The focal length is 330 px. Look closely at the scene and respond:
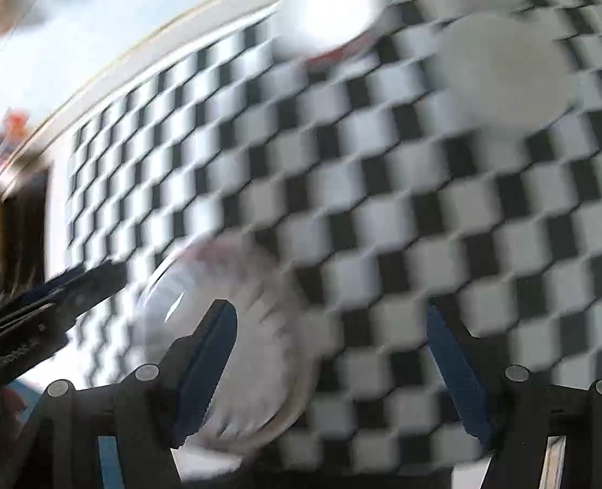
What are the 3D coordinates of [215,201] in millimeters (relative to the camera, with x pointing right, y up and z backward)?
(-93, 46, -354)

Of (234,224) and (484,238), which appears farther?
(234,224)

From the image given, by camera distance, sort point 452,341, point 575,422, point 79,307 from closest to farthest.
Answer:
1. point 575,422
2. point 452,341
3. point 79,307

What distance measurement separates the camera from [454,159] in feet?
0.86

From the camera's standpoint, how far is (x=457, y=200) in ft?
0.86

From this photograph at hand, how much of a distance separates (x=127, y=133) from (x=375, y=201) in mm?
376

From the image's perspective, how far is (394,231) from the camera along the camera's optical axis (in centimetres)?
28.1

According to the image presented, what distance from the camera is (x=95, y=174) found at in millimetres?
456

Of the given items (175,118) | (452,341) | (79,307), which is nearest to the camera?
(452,341)

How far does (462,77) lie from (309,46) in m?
0.14

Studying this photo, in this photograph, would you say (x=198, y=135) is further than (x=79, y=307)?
Yes

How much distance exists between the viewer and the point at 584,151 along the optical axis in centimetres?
21.2

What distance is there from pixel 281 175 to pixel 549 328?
28.9cm

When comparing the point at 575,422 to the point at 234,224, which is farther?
the point at 234,224

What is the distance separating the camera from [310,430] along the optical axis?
0.30 metres

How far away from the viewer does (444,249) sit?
0.26 m

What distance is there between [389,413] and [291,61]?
374mm

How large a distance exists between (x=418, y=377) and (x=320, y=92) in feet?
0.95

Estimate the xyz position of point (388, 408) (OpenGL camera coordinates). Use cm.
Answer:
(7.6, -15.1, -27.1)

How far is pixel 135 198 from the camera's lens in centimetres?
40.8

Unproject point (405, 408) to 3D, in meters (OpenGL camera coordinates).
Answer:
(0.090, -0.149, -0.265)

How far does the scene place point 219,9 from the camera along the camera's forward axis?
35.0 centimetres

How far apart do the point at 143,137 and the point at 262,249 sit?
25.3 cm
